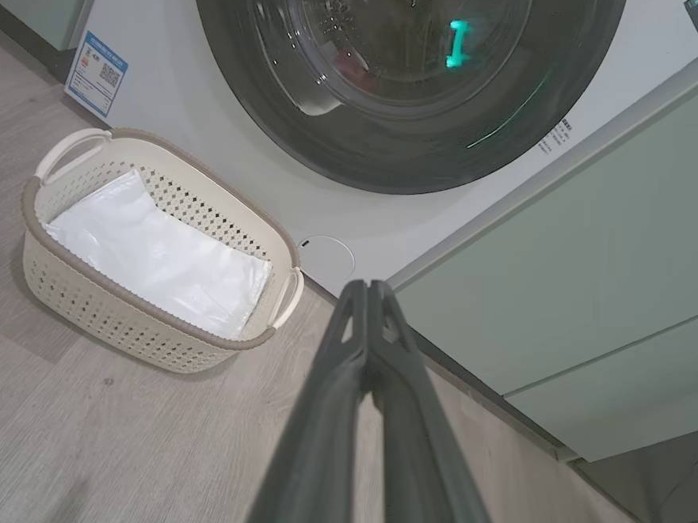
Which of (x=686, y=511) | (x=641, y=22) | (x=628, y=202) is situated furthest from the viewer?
(x=686, y=511)

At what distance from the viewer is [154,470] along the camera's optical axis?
47.0 centimetres

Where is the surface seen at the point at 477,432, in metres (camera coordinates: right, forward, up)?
(0.309, 0.930, -0.413)

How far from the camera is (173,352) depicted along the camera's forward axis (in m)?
0.479

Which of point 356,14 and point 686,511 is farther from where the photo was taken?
point 686,511

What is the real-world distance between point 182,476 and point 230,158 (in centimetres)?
45.5

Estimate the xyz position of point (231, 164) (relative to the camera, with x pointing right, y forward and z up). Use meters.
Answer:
(-0.192, 0.651, 0.161)

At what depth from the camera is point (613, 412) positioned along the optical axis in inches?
35.37

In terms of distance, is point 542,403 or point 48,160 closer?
point 48,160

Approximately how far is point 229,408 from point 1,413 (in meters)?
0.247

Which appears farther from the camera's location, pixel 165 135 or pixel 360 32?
pixel 165 135

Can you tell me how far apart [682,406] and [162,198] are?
3.819ft

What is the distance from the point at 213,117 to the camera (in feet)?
1.976

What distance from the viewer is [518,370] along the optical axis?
0.857m

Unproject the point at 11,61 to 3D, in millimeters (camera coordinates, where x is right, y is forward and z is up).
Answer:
(-555, 640, 330)

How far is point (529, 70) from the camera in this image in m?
0.449

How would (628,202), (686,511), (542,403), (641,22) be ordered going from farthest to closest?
(686,511) > (542,403) > (628,202) > (641,22)

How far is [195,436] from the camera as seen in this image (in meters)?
0.520

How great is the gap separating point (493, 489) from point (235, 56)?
972 millimetres

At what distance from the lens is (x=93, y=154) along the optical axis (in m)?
0.488

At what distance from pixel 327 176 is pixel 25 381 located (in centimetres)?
43.2

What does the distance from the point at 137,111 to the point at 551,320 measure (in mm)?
819

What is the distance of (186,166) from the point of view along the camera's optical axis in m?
0.564
